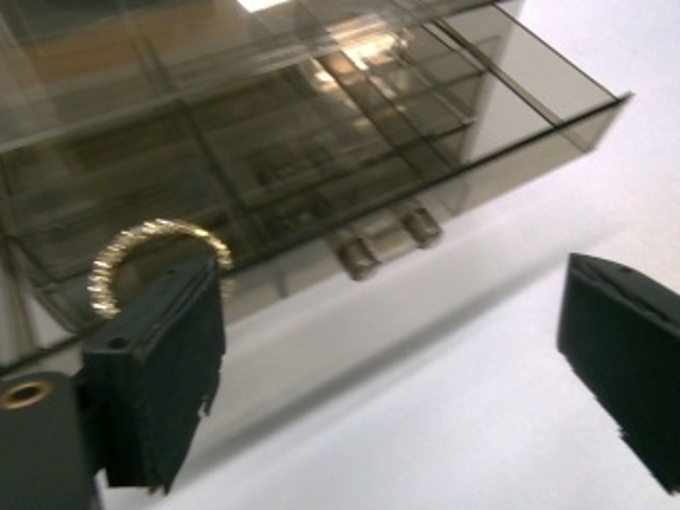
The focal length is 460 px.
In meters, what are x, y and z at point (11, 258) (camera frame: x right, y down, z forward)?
(-0.112, 0.001, 0.157)

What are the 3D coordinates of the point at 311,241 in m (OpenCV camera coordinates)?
(-0.008, -0.004, 0.132)

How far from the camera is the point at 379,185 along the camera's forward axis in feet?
0.81

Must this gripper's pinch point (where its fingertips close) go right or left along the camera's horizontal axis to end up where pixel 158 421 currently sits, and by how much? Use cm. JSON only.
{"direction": "left", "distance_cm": 3.7}

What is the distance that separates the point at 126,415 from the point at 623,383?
79 millimetres

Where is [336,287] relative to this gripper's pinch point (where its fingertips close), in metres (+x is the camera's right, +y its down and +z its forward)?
(-0.012, 0.009, 0.121)

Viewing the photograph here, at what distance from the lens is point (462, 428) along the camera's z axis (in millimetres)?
197

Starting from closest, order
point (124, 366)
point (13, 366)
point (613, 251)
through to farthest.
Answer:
point (124, 366) → point (13, 366) → point (613, 251)

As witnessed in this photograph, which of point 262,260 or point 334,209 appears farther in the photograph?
point 334,209

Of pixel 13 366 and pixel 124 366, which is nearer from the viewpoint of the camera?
pixel 124 366

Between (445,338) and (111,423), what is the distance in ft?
0.58

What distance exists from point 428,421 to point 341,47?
0.16 meters

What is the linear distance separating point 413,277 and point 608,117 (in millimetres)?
112

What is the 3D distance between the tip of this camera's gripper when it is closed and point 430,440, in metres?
0.11

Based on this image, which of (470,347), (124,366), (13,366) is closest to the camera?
(124,366)

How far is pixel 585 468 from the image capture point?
0.620 feet

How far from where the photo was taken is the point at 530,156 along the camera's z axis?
165mm

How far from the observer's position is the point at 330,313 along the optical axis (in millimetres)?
226

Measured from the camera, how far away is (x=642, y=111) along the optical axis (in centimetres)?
32.5

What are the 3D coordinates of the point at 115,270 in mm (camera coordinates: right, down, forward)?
(-72, 5, 148)

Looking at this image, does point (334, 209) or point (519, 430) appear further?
point (334, 209)

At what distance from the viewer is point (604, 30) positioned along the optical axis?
0.39 meters

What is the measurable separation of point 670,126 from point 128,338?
37.5cm

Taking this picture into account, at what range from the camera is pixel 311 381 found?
0.678 ft

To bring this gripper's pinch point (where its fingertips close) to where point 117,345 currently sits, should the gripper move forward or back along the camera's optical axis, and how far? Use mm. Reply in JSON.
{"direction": "back", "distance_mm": 49}

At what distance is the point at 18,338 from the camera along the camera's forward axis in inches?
5.12

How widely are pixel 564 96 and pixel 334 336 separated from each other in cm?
14.6
